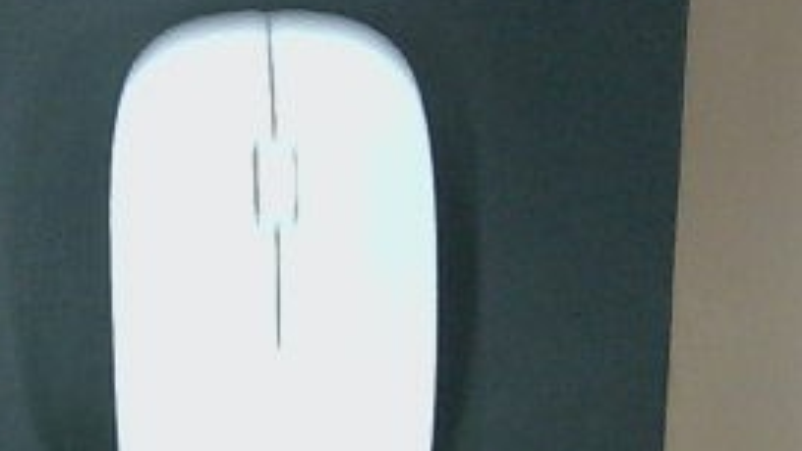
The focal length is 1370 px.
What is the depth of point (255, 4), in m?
0.247
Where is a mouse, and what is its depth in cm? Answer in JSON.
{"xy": [272, 257], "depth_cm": 24.0}
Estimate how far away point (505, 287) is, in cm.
26.8
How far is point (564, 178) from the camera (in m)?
0.262
